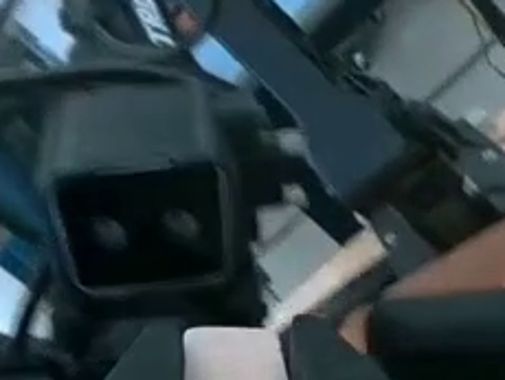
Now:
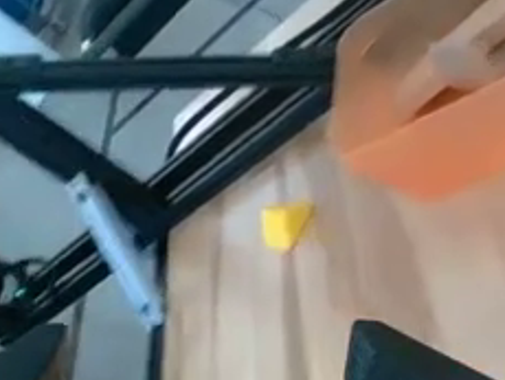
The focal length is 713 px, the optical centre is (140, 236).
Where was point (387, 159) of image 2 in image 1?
out of view
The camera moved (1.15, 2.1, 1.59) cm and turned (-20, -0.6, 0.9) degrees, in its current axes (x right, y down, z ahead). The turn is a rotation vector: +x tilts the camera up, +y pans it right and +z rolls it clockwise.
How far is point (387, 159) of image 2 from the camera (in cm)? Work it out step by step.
In image 1: out of view, so can't triangulate
Depth by eye ~ 41.6 cm
